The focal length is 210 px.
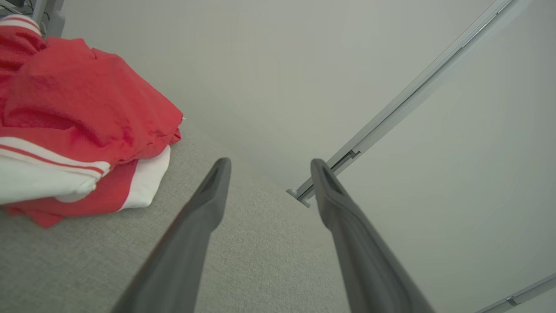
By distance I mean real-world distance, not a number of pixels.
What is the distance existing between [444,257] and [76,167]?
3.891 ft

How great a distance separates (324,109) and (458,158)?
1.594ft

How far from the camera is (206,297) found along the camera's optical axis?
20.4 cm

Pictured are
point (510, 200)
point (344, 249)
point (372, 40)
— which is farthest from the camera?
point (510, 200)

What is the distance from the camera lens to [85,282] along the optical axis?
0.155m

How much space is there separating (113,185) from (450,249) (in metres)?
1.141

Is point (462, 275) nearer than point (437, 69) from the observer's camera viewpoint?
No

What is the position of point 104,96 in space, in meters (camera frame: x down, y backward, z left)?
(-0.047, -0.174, 0.145)

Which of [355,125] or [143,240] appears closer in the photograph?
[143,240]

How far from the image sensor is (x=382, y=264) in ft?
0.190

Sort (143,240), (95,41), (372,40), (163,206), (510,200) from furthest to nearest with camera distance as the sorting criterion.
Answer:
(510,200) > (95,41) > (372,40) > (163,206) > (143,240)

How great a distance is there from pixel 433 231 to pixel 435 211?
0.100 m

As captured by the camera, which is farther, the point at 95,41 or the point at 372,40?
the point at 95,41

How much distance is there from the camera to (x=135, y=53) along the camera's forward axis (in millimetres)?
650

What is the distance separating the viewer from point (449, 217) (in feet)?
2.574

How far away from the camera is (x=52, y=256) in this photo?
15.2 centimetres

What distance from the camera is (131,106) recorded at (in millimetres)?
201

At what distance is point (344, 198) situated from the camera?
0.080m

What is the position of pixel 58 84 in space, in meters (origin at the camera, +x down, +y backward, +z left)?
(-0.051, -0.153, 0.166)

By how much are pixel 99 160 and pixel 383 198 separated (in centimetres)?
83.5

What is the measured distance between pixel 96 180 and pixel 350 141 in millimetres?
676

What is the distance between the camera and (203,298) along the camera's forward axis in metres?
0.201

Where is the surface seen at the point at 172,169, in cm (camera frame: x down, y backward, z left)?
(2.5, -29.4, 14.5)
